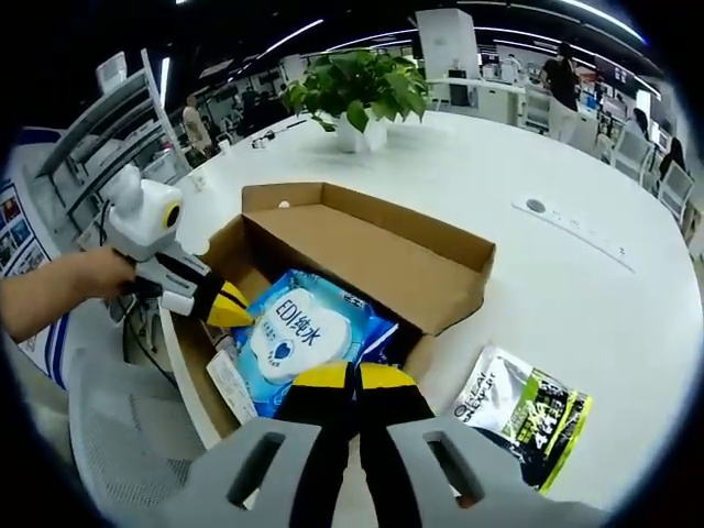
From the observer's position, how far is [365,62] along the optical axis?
0.369m

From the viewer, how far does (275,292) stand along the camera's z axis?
0.740ft

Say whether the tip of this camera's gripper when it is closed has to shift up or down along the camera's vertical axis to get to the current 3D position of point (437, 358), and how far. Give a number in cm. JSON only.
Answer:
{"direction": "down", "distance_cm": 4.1}

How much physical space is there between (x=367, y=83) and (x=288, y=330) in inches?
20.48

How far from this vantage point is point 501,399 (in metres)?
0.154

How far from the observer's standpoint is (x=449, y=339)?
214mm

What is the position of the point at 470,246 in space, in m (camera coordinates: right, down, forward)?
(0.136, -0.015, 0.246)

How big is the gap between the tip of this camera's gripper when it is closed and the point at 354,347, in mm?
13

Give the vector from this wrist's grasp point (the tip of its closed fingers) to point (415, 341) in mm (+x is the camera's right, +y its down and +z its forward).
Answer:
(30, 0, 18)

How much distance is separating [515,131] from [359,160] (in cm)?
60.1

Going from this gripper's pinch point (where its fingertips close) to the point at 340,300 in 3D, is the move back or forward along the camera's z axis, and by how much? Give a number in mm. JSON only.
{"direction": "forward", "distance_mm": 45}

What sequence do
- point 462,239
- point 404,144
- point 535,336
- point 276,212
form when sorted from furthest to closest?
point 404,144, point 276,212, point 462,239, point 535,336

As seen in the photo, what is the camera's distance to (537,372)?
6.18 inches

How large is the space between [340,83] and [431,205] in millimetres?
334

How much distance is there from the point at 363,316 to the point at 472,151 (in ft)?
1.831

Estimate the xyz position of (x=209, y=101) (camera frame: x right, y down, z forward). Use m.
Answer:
(-3.651, -4.027, 4.002)

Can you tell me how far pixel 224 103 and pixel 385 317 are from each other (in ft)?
21.437

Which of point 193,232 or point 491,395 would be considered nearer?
point 491,395

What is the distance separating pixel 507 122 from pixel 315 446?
10.546 feet

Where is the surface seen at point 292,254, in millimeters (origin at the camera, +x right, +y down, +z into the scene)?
(-63, -6, 234)

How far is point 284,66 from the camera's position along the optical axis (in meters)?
4.312

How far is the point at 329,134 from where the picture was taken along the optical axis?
80.0cm

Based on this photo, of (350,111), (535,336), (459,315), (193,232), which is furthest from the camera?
(193,232)

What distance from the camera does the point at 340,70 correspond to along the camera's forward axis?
0.373 m

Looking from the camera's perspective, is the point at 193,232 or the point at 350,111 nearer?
the point at 350,111

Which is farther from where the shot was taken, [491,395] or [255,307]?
[255,307]

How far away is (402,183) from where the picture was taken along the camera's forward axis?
0.435 metres
